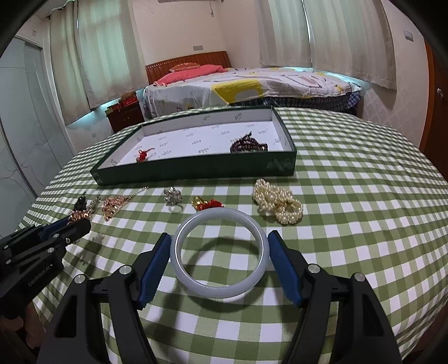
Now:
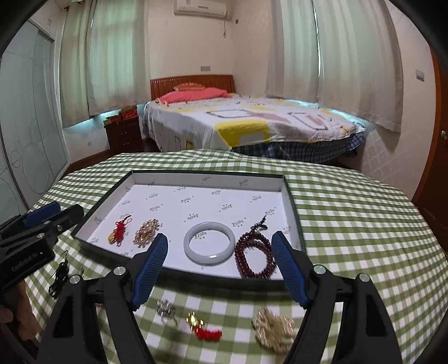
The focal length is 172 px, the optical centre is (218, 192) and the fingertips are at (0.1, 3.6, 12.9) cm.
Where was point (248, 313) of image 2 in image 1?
[248, 192]
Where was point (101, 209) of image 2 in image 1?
[116, 153]
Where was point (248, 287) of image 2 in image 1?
[246, 173]
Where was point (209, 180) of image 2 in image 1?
[208, 119]
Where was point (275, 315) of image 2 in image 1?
[274, 186]
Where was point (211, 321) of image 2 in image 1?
[214, 201]
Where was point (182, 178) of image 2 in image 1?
[185, 121]
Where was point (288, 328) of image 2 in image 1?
[287, 196]
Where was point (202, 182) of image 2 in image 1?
[203, 121]
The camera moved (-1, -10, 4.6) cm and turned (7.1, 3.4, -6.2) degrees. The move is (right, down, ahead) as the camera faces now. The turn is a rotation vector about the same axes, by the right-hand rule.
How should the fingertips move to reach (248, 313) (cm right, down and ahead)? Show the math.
Match in image 1: (248, 192)
Lens distortion: too large to triangulate
Depth ≈ 14.4 cm
Right of the camera ≈ 3.1 cm
Down from the camera ≈ 12.6 cm
From the fingertips = (right, down, depth) - fingertips = (3.1, 12.6, 14.4) - (0.1, 3.6, 12.9) = (3.0, 9.0, 1.5) cm
Would closing now pinch that exact spot? no
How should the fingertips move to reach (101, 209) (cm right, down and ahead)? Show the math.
Match in image 1: (116, 153)
Lens distortion: too large to triangulate
Depth ≈ 26.6 cm
Right of the camera ≈ -21.8 cm
Down from the camera ≈ 3.1 cm
From the fingertips = (right, down, depth) - fingertips = (-21.8, 3.1, 26.6) - (0.1, 3.6, 12.9) = (-21.9, -0.5, 13.7) cm
Would closing now pinch that exact spot? no
